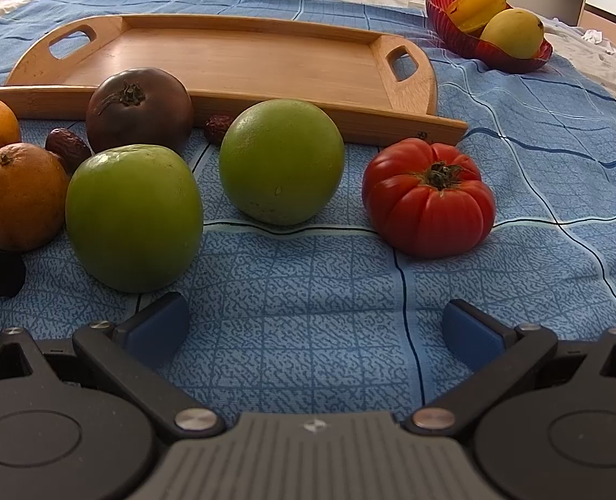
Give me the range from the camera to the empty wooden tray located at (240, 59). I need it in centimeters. 35.9 centimeters.
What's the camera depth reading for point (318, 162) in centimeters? 17.8 centimeters.
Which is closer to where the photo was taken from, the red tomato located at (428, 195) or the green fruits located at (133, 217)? The green fruits.
